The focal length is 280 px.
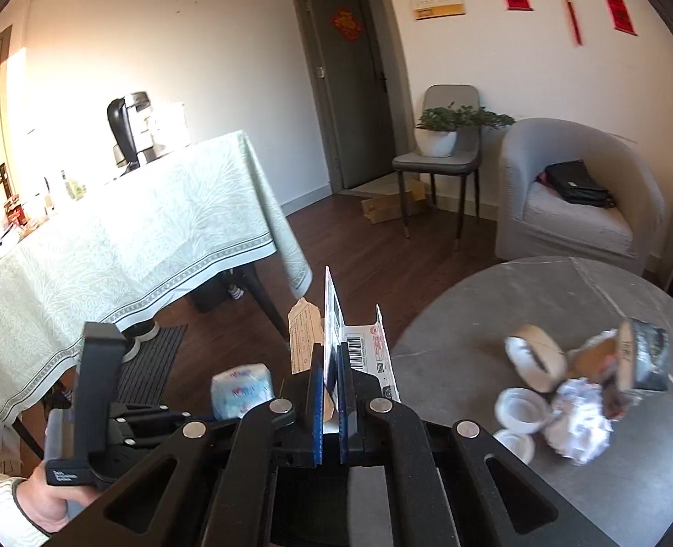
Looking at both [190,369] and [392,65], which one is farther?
[392,65]

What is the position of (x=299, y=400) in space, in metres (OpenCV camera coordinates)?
(-0.012, 0.040, 0.083)

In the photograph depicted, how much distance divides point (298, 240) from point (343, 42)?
1874mm

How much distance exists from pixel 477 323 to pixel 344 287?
1.000 metres

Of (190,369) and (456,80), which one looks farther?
(456,80)

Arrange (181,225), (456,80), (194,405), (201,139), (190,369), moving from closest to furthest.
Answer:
1. (181,225)
2. (194,405)
3. (190,369)
4. (456,80)
5. (201,139)

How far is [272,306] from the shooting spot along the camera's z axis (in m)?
0.825

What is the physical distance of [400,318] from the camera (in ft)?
3.330

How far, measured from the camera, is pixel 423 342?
242mm

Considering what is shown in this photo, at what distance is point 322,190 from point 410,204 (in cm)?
93.3

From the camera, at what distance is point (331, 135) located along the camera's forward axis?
2.201 m

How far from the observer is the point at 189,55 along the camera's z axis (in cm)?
123.8

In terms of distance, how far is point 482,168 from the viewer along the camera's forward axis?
55.67 inches

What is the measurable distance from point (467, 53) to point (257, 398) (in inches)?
70.16

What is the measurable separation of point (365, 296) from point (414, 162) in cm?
69.0

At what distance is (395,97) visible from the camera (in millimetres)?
2410

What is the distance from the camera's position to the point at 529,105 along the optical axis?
102.9 cm

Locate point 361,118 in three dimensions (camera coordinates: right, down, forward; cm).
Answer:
(24.2, -143.4, 232.5)

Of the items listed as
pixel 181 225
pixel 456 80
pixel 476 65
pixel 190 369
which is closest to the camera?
pixel 181 225

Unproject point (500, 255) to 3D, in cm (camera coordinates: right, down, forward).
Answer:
(67.7, -7.7, 102.0)

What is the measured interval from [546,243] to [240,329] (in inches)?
49.39

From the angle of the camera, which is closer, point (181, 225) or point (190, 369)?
point (181, 225)

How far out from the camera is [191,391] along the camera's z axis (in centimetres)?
85.4
